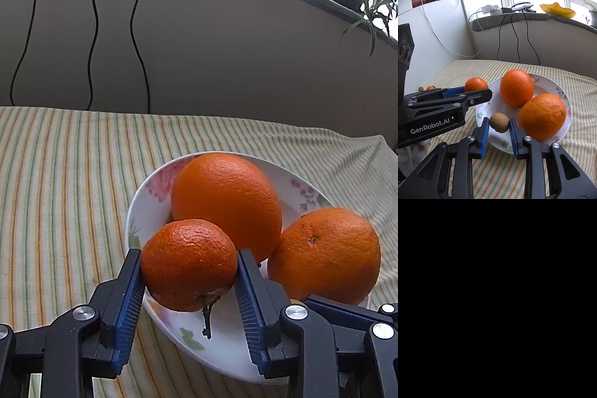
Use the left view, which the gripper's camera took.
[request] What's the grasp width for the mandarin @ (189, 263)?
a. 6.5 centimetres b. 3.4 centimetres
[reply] b.
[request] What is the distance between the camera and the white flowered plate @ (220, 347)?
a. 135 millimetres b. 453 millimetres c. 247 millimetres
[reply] a.
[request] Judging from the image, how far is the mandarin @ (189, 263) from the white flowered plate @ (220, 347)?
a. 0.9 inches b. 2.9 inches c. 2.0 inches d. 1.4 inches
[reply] b.
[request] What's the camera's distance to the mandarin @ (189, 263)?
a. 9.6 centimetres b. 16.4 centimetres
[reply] a.
